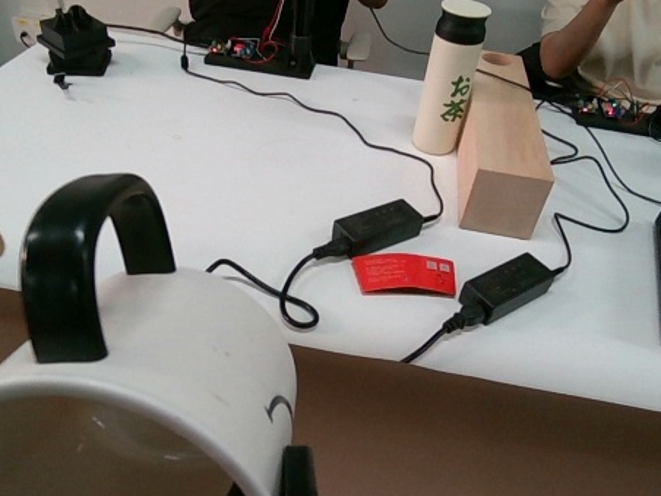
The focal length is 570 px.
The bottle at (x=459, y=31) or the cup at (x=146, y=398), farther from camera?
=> the bottle
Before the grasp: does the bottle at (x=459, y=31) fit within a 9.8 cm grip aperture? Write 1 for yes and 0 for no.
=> 1
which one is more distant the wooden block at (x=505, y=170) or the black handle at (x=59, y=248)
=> the wooden block
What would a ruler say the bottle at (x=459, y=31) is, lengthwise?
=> 21.6 cm
